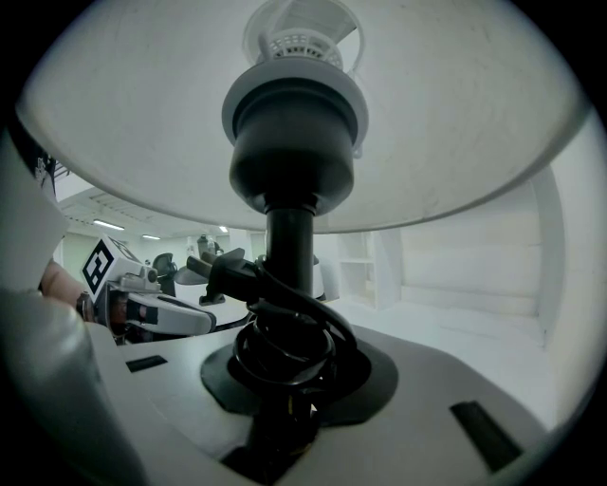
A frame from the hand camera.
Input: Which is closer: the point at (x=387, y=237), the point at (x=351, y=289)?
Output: the point at (x=387, y=237)
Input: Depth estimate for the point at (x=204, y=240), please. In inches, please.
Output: Its depth is about 39.6 inches.
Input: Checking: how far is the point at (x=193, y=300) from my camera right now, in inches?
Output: Approximately 29.2 inches.
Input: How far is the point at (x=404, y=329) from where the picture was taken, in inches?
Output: Somewhere near 17.3 inches.
